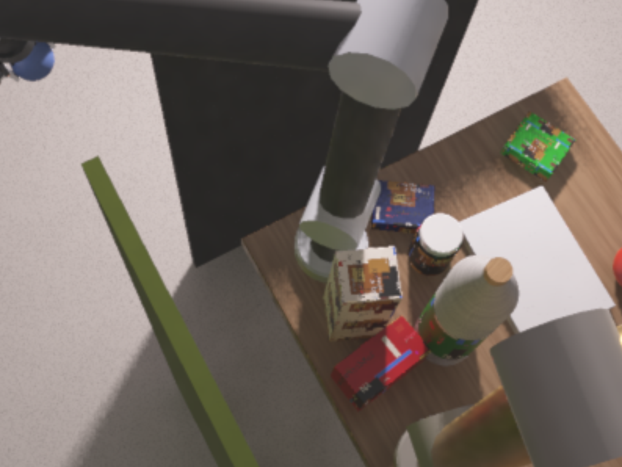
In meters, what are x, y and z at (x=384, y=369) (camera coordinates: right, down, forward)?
(0.099, 0.183, 1.196)

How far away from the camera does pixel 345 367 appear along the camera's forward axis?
1193mm

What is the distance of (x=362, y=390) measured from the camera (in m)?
1.18

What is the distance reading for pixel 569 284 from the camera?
130.7cm

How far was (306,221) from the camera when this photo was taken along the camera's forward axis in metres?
1.13

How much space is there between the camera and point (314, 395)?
202.1 centimetres

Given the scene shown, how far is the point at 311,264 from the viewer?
50.30 inches

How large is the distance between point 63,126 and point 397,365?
1.34m

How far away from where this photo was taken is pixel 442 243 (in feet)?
4.04

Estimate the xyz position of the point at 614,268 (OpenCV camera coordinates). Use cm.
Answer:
(44.3, 5.1, 130.4)

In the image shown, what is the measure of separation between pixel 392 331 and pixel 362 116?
43.6 centimetres

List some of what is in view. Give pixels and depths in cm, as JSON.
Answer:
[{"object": "box", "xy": [361, 293], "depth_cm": 109.0}, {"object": "ball", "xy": [35, 63], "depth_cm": 108.6}]

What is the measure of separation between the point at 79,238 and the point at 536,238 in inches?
47.10

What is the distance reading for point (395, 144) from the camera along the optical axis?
6.800 ft
